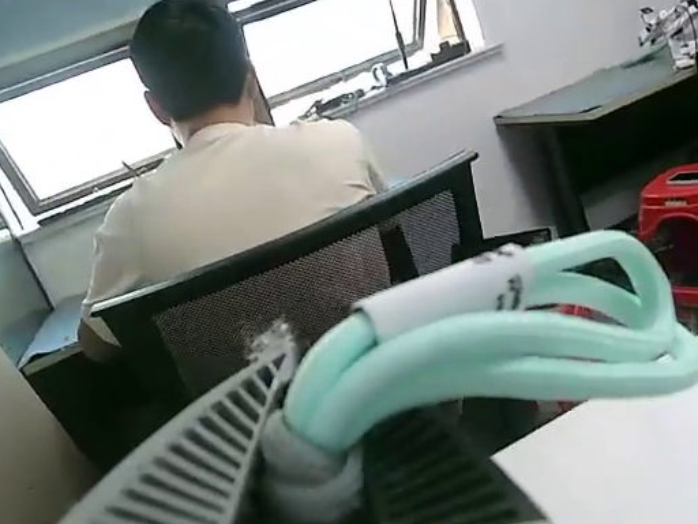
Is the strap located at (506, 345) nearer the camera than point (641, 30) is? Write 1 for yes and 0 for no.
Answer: 1
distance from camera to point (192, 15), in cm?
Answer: 92.6 cm
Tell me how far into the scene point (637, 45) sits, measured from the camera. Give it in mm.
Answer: 2580 mm
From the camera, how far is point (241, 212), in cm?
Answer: 91.3 cm
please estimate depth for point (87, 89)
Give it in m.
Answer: 1.985 m
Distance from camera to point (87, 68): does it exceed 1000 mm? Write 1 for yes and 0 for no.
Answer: 1
